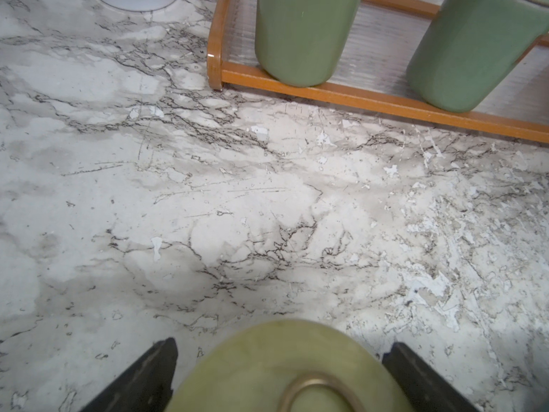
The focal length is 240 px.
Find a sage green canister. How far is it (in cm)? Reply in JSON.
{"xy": [301, 28], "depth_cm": 16.3}
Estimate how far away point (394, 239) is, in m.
0.192
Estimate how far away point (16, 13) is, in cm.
21.6
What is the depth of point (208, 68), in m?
0.190
